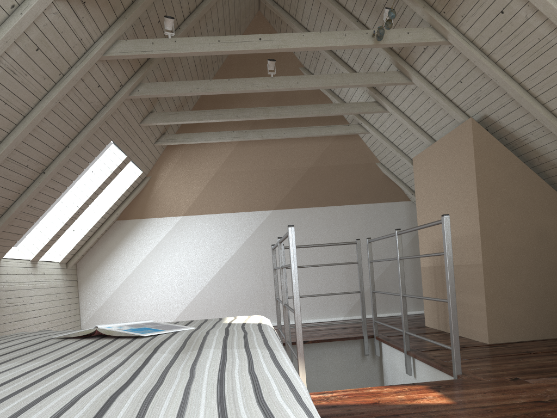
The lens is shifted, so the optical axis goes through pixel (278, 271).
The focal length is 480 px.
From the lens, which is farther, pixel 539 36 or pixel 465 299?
pixel 465 299

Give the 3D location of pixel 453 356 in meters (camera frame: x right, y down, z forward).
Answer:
(0.90, 0.44, 2.45)

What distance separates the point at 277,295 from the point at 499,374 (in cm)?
194

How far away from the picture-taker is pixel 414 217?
5.48 meters

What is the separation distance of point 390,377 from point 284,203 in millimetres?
2372

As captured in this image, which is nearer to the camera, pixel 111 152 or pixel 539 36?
pixel 539 36

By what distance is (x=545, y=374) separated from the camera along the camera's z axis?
7.63 ft

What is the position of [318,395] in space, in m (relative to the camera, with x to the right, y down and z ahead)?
(0.19, 0.58, 2.25)

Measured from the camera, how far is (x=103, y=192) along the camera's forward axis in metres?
4.77

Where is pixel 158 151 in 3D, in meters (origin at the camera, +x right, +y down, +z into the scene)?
(-1.19, -1.18, 4.71)

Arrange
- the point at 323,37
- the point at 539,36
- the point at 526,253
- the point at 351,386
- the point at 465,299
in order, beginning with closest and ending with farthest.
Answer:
the point at 539,36
the point at 323,37
the point at 526,253
the point at 465,299
the point at 351,386

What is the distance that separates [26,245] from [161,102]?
1.68 m

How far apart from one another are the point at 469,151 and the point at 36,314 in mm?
3721

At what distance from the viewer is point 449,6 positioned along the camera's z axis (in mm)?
2644

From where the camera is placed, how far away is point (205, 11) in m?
3.30

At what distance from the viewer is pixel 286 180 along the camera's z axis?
5177mm

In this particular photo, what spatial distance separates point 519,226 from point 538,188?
0.97 feet

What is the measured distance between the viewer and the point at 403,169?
4.90 meters

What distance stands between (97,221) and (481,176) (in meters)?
3.53

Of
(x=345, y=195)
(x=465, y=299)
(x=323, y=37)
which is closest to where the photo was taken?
(x=323, y=37)

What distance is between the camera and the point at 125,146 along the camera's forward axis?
3968mm

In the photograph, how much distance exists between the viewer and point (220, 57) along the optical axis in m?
4.26
